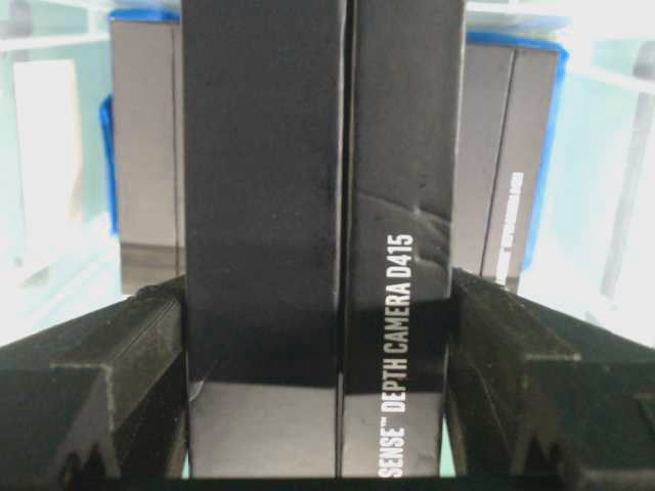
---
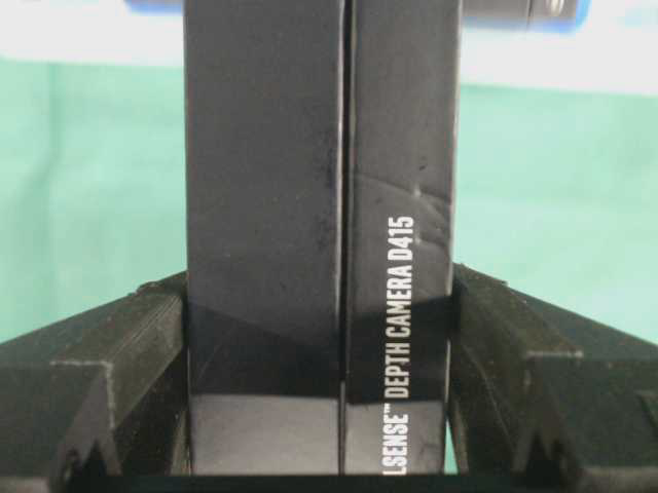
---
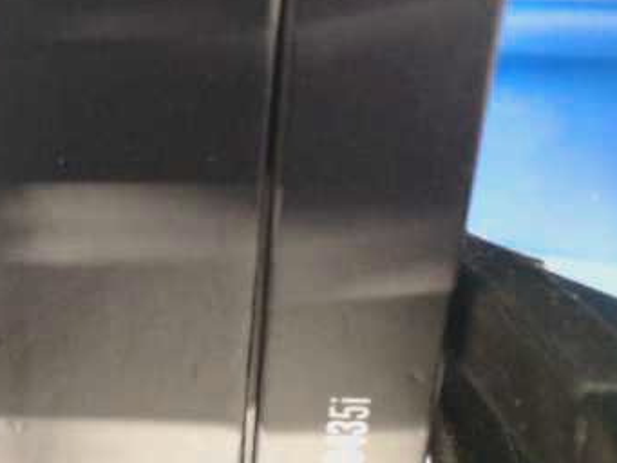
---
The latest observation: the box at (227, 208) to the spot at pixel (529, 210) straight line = 31.7 centimeters.
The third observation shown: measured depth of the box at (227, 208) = 11.0 centimeters.
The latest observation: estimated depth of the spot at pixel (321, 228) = 11.2 centimeters.
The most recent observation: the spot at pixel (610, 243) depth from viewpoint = 41.5 centimeters.
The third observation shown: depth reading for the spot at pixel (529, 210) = 41.6 centimeters.
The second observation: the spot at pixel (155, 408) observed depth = 12.3 centimeters.
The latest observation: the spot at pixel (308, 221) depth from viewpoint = 11.2 centimeters.
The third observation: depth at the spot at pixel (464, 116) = 10.7 centimeters.
